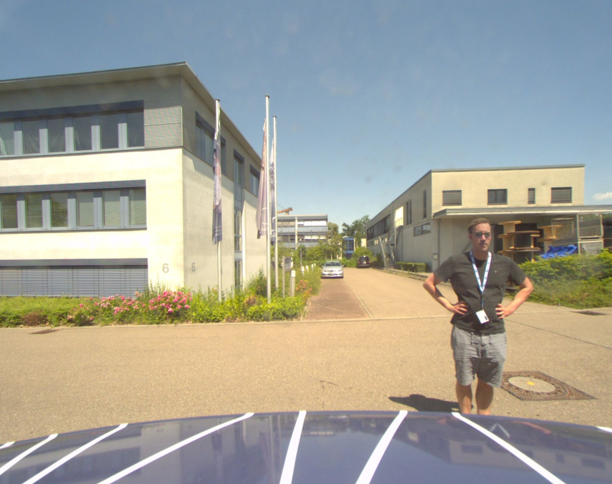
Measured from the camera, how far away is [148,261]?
1205 cm

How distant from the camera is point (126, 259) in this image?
12.2 m

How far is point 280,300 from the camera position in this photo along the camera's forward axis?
962 cm

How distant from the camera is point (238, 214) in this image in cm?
1970

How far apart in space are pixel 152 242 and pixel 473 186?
1017 inches

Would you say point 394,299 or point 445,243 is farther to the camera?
point 445,243

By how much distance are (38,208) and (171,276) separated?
6.95m

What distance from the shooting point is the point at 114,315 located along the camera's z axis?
8.06 meters

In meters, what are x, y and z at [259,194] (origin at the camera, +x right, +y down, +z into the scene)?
(-1.36, -1.36, 8.80)

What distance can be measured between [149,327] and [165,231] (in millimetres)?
5119

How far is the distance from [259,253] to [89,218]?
11.5 m

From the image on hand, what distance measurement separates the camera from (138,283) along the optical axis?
1220 cm

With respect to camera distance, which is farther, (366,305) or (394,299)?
(394,299)

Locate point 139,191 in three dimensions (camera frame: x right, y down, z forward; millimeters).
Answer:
(-6845, -2040, 12370)

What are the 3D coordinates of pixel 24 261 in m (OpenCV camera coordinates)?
(-12.20, 0.85, 12.79)

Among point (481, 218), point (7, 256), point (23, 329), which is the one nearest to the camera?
point (23, 329)

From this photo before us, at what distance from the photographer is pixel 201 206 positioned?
13.6 meters

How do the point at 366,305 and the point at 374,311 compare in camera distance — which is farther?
the point at 366,305

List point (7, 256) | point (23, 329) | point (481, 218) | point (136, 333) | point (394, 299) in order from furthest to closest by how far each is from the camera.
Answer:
point (481, 218)
point (7, 256)
point (394, 299)
point (23, 329)
point (136, 333)

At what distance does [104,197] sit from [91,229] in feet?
5.34

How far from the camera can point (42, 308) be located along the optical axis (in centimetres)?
921

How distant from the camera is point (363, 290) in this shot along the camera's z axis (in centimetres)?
1508

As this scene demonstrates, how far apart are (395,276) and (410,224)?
10411 millimetres
